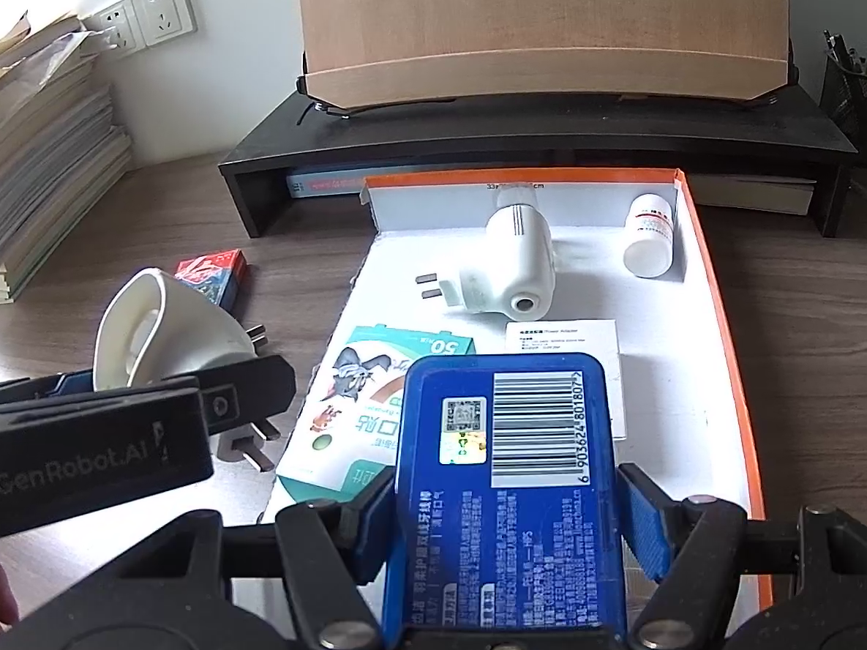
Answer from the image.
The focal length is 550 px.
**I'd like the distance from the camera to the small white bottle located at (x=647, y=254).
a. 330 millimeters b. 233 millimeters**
a

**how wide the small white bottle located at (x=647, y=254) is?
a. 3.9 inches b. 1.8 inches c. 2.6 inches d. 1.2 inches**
d

